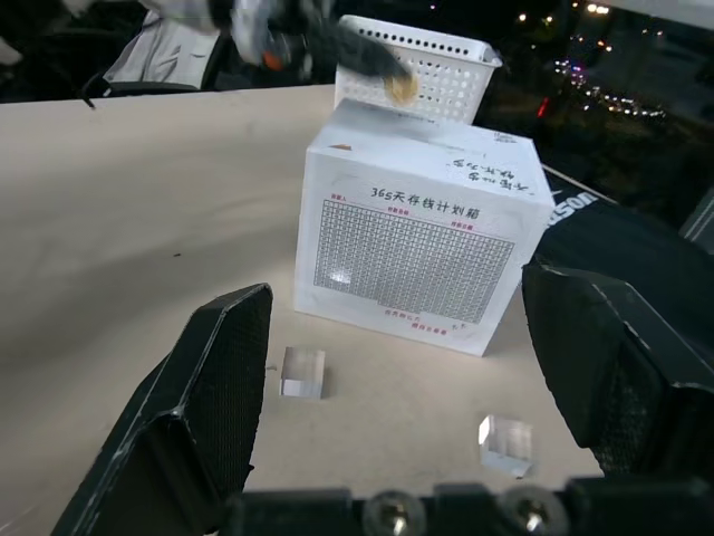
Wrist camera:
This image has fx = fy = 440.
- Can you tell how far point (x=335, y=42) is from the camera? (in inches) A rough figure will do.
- Close to 11 inches.
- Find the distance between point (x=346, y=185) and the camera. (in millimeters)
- It's roughly 296 millimeters from the lens.
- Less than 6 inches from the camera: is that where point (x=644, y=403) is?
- Yes
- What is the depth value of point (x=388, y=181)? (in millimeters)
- It's roughly 292 millimeters from the lens.
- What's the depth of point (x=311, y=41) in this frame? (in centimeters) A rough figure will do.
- About 28 centimeters.
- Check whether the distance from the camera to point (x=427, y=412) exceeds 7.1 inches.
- Yes
